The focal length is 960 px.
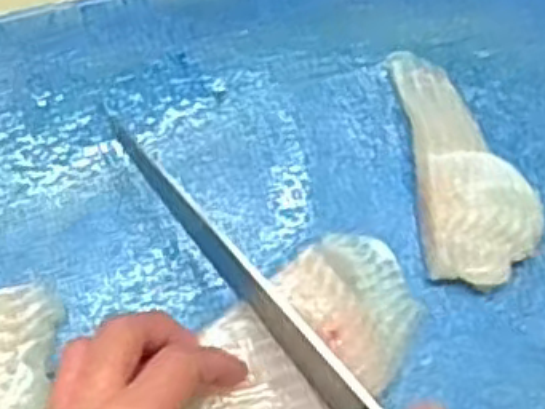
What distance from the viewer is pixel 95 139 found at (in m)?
0.481

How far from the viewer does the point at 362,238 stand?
0.490 m

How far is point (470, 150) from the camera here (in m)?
0.495

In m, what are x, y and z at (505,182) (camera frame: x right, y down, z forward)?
(0.113, -0.012, 0.493)

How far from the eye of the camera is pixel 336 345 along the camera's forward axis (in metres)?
0.452

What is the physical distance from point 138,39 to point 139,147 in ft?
0.199

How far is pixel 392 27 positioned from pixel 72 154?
18.6 centimetres

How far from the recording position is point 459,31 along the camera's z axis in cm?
52.9

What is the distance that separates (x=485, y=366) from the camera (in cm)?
48.5

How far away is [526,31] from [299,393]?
237mm

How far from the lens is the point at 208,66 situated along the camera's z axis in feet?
1.642

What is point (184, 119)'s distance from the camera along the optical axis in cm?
49.1

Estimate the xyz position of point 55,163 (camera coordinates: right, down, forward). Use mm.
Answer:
(-109, -20, 474)

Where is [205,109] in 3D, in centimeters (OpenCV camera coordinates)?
(-3.5, -4.9, 49.4)

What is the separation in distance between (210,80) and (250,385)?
0.157m

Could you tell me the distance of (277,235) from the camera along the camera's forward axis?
19.10 inches

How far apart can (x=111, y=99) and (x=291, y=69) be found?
98 millimetres
